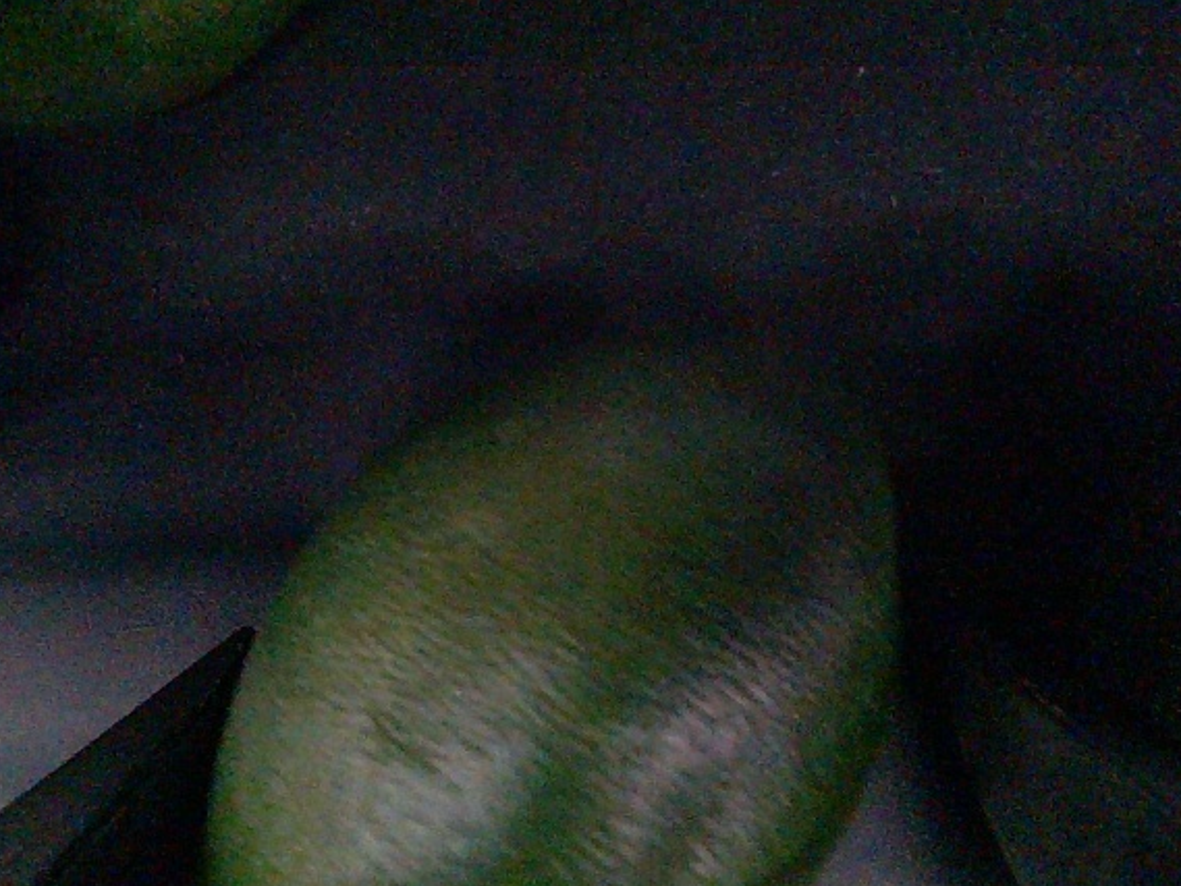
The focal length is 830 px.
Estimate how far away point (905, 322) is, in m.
0.11
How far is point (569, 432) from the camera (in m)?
0.07
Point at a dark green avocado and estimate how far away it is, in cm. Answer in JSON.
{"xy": [565, 683], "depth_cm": 6.3}
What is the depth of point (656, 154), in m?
0.11
